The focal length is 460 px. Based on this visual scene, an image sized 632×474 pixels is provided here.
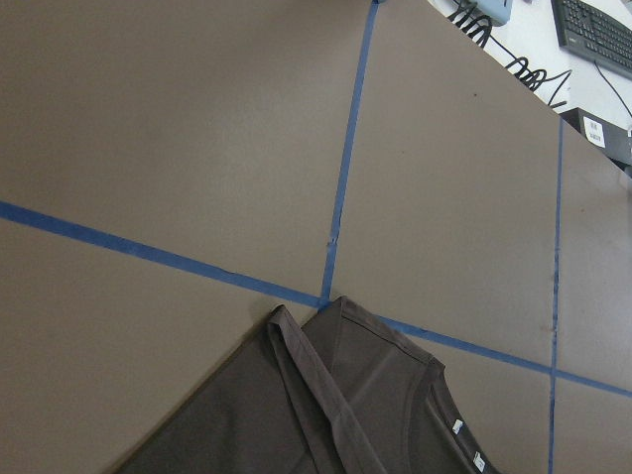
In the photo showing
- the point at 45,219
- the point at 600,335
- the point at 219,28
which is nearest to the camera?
the point at 45,219

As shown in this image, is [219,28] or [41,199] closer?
[41,199]

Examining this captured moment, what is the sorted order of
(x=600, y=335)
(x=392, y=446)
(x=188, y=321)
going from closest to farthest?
(x=188, y=321), (x=392, y=446), (x=600, y=335)

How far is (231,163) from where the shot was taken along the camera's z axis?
0.38 m

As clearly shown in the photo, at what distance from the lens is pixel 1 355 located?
10.53 inches

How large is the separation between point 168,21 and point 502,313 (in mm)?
482

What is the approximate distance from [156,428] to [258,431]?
0.259 ft

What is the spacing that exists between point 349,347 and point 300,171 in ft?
0.54

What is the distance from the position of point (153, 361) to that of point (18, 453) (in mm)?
89

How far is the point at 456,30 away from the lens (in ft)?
1.97

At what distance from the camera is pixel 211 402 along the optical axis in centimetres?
33.5

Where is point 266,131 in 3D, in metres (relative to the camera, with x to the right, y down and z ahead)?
(-0.043, -0.091, 0.400)

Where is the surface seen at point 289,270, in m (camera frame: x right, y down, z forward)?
(-0.023, 0.028, 0.392)

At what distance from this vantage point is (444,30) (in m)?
0.58

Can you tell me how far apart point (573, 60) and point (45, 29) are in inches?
41.48

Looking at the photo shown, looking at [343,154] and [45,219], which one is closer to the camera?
[45,219]

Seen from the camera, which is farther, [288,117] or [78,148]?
[288,117]

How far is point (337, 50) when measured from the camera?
0.47m

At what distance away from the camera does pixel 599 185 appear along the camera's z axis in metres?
0.80

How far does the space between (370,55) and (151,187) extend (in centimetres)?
28.8

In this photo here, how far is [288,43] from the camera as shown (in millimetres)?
429

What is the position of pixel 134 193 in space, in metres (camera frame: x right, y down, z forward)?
(-0.128, -0.030, 0.325)

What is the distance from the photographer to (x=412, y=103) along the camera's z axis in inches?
20.62
